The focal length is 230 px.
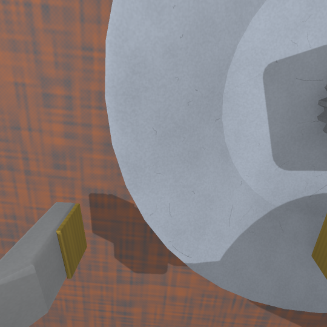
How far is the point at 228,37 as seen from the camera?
0.241 feet

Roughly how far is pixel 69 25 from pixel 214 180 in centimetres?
7.5

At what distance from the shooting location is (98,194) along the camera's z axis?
4.16 inches

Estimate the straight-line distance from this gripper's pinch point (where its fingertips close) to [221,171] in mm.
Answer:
25

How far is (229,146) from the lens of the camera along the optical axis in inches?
3.50

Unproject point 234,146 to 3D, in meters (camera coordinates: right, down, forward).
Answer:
(0.027, -0.007, 0.089)

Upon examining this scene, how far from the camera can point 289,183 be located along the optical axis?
0.093 m

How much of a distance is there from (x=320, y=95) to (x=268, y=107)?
0.059ft

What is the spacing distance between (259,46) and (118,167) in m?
0.069

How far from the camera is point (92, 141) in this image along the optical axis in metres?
0.097

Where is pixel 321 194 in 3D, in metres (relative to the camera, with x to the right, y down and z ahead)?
(0.065, 0.013, 0.093)

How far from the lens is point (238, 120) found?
0.278 feet

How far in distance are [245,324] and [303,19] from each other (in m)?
0.151

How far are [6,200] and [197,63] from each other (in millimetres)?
103

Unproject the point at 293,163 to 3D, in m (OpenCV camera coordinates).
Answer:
(0.052, 0.000, 0.089)

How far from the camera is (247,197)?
9.5 cm

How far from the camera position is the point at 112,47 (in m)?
0.065

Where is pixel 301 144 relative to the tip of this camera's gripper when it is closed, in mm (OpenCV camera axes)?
(38, -34, -7)

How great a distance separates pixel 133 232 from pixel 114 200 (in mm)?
19

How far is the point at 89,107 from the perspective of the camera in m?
0.091
